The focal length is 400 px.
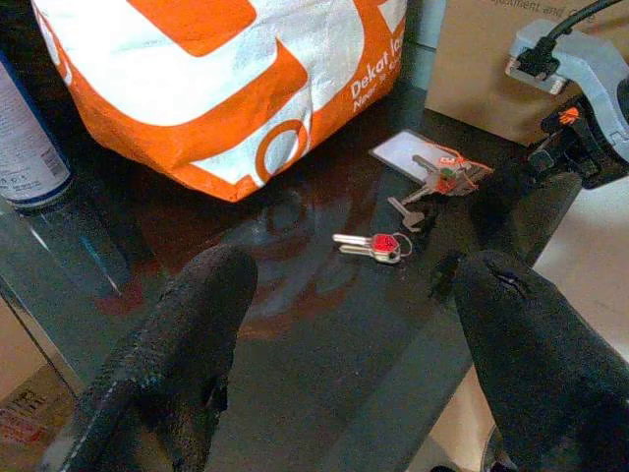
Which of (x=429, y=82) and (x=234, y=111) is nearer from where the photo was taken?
(x=234, y=111)

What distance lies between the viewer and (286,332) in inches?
10.31

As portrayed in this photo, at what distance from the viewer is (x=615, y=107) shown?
0.222 meters

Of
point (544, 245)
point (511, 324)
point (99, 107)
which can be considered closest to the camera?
point (511, 324)

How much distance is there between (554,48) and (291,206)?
0.212 meters

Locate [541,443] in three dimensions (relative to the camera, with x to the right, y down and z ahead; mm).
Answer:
(37, 34, 67)

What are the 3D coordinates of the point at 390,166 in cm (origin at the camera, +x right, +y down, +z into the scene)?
(6.7, -6.7, 37.0)

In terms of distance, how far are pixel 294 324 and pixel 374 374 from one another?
0.199 ft

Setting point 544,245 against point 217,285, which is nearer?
point 217,285

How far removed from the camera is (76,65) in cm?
24.3

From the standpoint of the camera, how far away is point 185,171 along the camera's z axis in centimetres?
28.9

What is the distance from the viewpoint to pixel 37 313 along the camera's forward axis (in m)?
0.272

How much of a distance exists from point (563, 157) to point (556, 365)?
24.3cm

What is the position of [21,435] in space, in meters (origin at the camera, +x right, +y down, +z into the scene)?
(-0.456, 0.299, 0.607)

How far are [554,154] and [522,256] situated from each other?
0.079m

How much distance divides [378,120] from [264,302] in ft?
0.799

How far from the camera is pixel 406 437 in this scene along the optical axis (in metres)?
0.222

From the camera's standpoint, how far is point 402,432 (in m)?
0.224

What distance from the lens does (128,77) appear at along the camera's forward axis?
0.238 metres

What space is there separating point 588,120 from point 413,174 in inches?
5.70

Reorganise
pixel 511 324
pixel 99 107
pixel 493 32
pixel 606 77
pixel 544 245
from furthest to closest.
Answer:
pixel 493 32, pixel 544 245, pixel 99 107, pixel 606 77, pixel 511 324

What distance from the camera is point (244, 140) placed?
289mm

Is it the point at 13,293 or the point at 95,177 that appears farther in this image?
the point at 95,177
